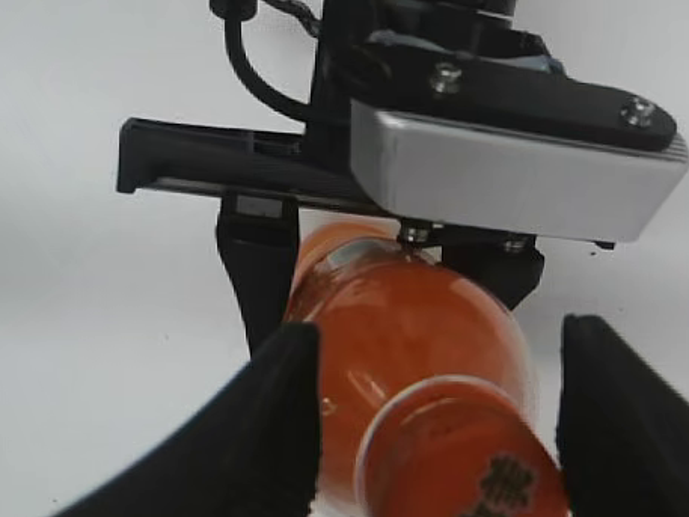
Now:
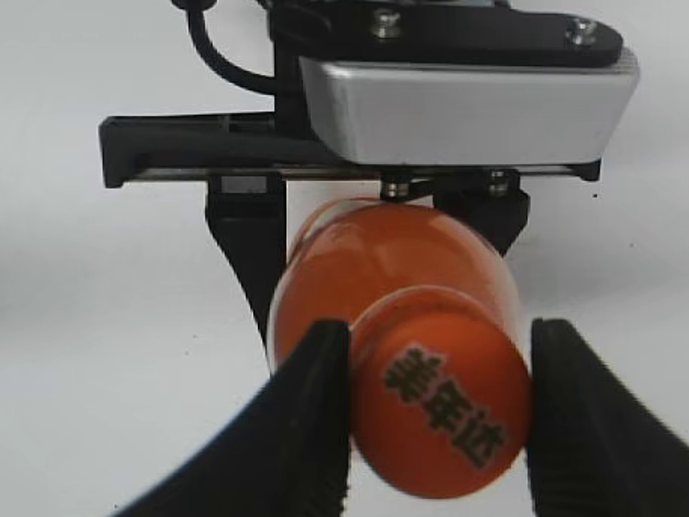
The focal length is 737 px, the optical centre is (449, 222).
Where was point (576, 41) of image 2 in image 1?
[631, 121]
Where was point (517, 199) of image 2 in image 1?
[531, 258]
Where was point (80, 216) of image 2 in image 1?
[75, 206]
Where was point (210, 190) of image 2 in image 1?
[223, 208]
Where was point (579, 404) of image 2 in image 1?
on the gripper
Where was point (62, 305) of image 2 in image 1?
[42, 295]
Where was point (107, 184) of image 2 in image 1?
[119, 188]
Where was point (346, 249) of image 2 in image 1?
[369, 305]
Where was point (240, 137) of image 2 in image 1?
[266, 161]
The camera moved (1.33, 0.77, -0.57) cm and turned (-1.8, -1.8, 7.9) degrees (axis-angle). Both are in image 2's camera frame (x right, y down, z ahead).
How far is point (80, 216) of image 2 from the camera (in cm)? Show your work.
In image 1: (75, 206)
Lens distortion: small
Corrected for the turn = (75, 206) rotated by (1.8, 1.8, -7.9) degrees = (103, 233)
Disparity in x = 103 - 80 = 23 px
Pixels from centre = 103 - 449 = -346 px
Depth = (focal length * move right - pixels from centre * move ahead) / disparity = (737 * 1.33 - (-346) * (-0.57)) / 23 = (980.21 - 197.22) / 23 = 782.99 / 23 = 34.0 cm
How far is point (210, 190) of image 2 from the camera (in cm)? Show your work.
In image 1: (223, 208)
Lens distortion: small
Corrected for the turn = (223, 208) rotated by (1.8, 1.8, -7.9) degrees = (247, 214)
Disparity in x = 247 - 210 = 37 px
Pixels from centre = 247 - 449 = -202 px
Depth = (focal length * move right - pixels from centre * move ahead) / disparity = (737 * 1.33 - (-202) * (-0.57)) / 37 = (980.21 - 115.14) / 37 = 865.07 / 37 = 23.4 cm
